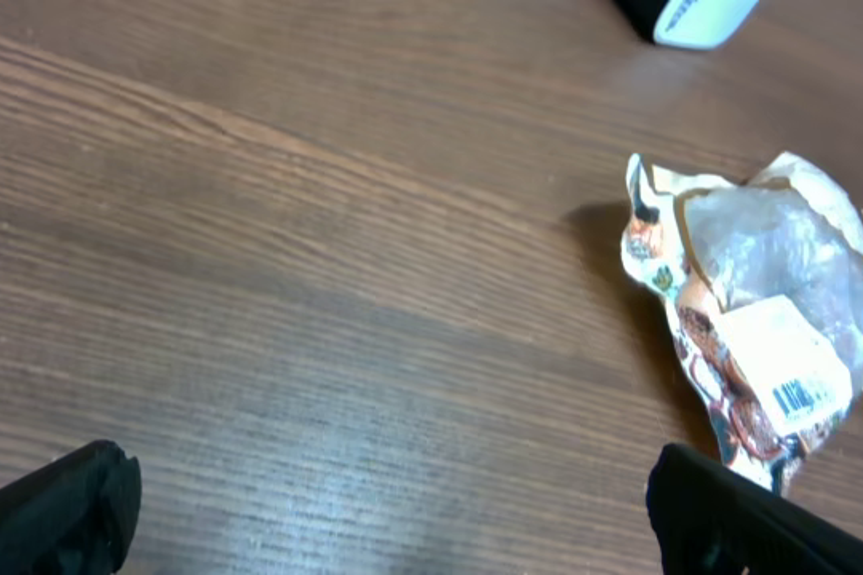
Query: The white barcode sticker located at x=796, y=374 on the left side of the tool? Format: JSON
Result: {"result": false}
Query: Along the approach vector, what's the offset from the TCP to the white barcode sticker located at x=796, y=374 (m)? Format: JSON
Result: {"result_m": 0.10}
